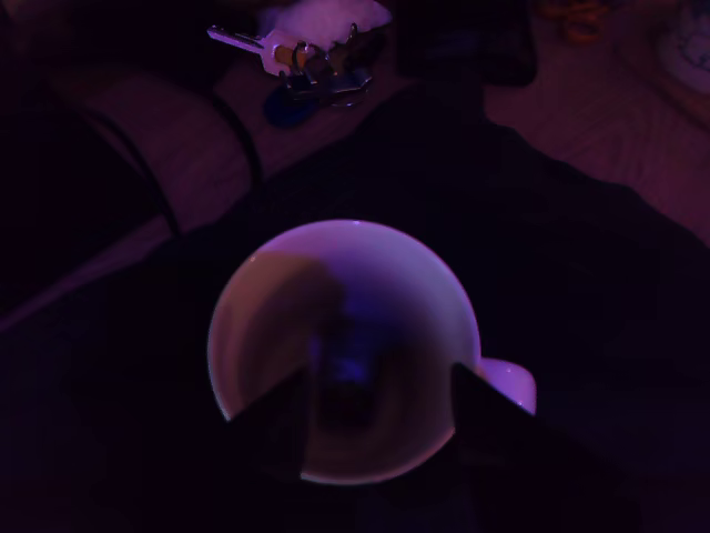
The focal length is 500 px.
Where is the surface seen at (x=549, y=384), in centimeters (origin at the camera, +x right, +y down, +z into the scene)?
(8.6, 5.1, 22.6)

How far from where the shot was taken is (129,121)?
0.914 feet

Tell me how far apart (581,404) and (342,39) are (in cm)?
24.7

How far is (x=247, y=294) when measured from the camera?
0.162 metres

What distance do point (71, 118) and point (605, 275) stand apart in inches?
11.36

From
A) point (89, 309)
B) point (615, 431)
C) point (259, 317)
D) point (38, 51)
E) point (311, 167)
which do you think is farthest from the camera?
point (38, 51)

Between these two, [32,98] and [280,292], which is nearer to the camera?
[280,292]

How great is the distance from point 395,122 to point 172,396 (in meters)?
0.175

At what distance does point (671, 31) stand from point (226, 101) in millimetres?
291

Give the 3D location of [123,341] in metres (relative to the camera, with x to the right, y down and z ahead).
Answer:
(-0.091, 0.027, 0.196)

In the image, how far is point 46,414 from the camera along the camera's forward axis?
190mm

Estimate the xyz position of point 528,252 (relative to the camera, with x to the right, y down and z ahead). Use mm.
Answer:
(86, -9, 252)

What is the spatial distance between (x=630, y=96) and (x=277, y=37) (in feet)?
0.756

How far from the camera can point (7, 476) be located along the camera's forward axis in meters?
0.181

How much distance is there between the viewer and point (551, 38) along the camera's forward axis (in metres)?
0.350

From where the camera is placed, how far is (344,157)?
258mm

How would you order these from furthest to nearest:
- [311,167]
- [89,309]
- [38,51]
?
[38,51]
[311,167]
[89,309]

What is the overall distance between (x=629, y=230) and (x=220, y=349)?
222 mm

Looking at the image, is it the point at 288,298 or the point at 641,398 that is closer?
the point at 288,298

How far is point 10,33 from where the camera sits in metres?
0.289

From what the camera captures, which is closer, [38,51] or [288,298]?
[288,298]

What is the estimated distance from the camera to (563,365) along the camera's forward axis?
231 mm

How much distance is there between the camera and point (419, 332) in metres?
0.181
